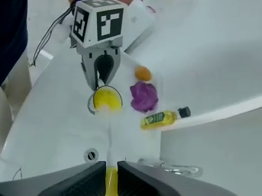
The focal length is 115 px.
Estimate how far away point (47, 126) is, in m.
0.369
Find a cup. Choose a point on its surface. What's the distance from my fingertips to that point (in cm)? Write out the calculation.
Where the fingertips would meet: at (109, 157), depth ≈ 10.7 cm
Cup: at (105, 99), depth ≈ 26.0 cm
Forward = object depth - fingertip depth = 26.0 - 10.7 = 15.3 cm
Right of the fingertips ≈ -1.9 cm
Down from the fingertips ≈ -6.2 cm
Straight-line distance = √(forward² + right² + down²) = √(15.3² + (-1.9)² + (-6.2)²) = 16.6 cm
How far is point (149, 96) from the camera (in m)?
0.519
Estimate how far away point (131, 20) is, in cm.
103.2
